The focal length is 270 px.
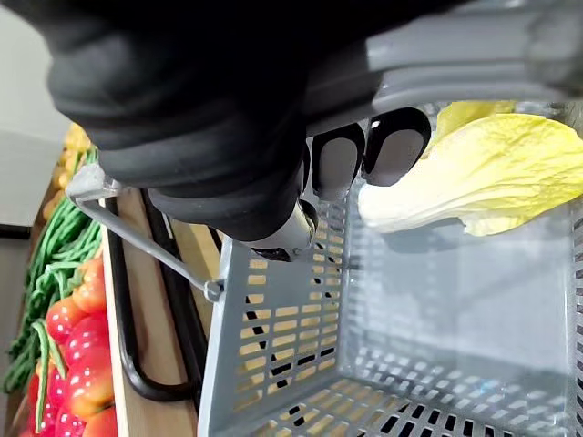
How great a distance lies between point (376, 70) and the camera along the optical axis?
0.064 metres

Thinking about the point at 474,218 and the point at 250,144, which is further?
the point at 474,218

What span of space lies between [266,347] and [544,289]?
25.6cm

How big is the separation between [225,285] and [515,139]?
0.237m

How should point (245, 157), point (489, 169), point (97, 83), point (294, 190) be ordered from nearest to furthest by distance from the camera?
1. point (97, 83)
2. point (245, 157)
3. point (294, 190)
4. point (489, 169)

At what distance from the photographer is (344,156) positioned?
0.103 metres

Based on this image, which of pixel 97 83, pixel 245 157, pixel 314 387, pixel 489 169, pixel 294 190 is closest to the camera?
pixel 97 83

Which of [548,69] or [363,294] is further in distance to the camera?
[363,294]

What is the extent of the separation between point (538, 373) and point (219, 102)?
0.330 meters

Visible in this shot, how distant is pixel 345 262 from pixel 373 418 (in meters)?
0.165

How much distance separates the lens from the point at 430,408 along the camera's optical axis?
0.845ft

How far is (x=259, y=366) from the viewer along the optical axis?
256 millimetres

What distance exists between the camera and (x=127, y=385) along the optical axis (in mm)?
281

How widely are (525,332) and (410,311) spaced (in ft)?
0.319

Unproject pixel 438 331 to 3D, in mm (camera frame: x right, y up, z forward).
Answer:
(161, -107, 285)

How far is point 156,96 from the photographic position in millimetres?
43

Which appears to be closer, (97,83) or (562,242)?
(97,83)

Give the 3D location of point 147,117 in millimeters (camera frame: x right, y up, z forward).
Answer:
(-23, 19, 47)

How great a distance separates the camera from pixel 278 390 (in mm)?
270

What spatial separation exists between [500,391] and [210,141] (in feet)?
1.087

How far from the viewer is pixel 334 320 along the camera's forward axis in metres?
0.343

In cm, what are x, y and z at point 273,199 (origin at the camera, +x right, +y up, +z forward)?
(-0.3, 0.8, 7.6)

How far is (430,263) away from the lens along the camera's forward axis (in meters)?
0.298
